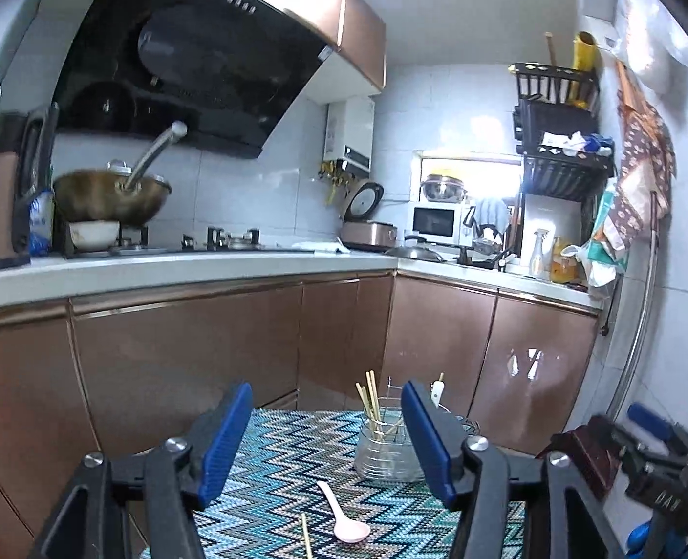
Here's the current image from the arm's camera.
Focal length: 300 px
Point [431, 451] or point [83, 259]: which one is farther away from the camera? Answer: point [83, 259]
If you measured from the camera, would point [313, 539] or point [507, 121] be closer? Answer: point [313, 539]
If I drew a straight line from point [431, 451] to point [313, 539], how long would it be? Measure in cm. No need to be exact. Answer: approx. 37 centimetres
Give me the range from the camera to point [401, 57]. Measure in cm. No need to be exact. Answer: approx. 162 centimetres
